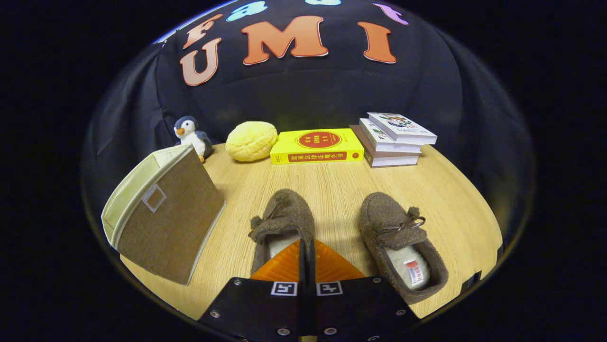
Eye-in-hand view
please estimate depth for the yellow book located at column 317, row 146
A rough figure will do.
Approximately 42 centimeters
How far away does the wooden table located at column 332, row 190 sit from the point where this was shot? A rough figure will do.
Approximately 33 centimeters
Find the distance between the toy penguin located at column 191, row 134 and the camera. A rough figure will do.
Approximately 43 centimeters
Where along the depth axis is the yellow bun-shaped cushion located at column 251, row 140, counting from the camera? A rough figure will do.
Approximately 39 centimeters
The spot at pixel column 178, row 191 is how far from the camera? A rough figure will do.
Approximately 18 centimeters
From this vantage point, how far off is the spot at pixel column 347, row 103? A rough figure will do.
Approximately 57 centimeters
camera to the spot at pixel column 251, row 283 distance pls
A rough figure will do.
Approximately 6 centimeters
